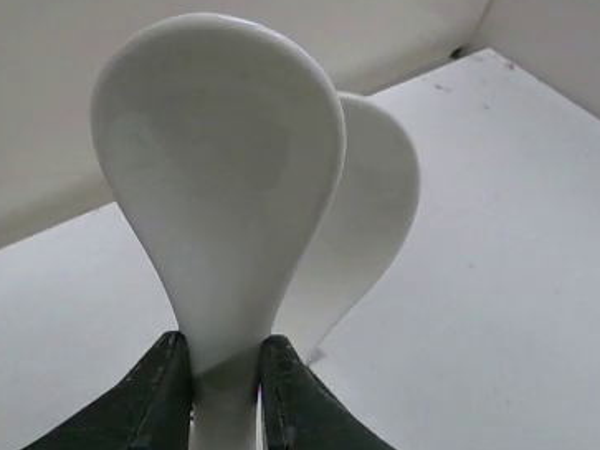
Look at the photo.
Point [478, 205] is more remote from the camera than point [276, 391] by 15 inches.
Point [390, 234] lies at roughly 7 inches from the camera.
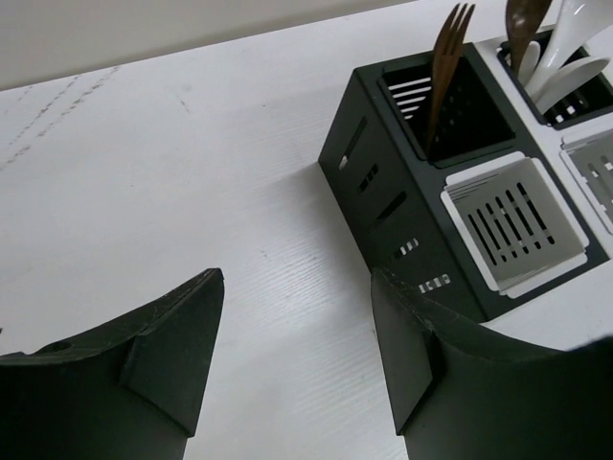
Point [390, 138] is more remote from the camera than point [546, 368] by 8 inches.
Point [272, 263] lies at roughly 13 inches from the camera.
